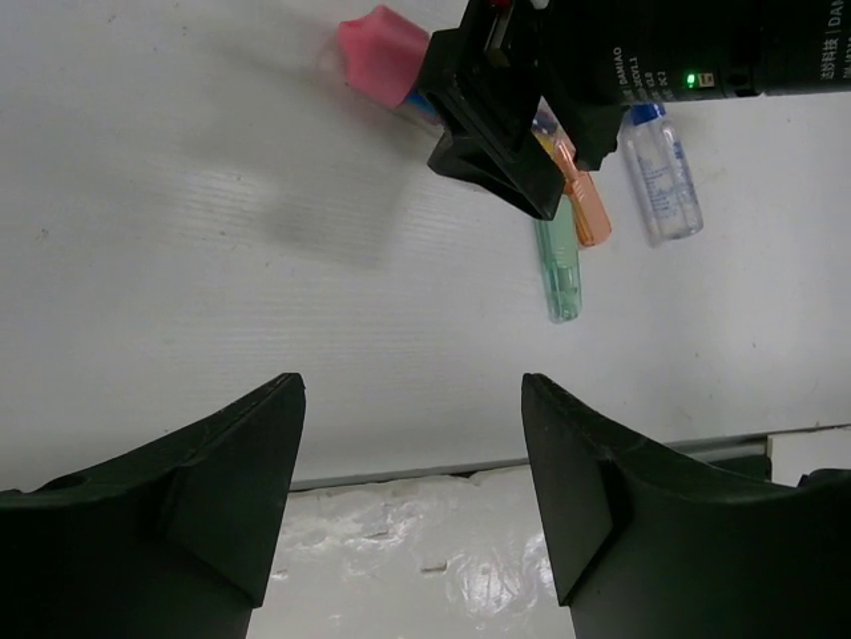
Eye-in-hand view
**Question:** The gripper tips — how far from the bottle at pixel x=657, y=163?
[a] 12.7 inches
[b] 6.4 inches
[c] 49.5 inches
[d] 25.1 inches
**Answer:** a

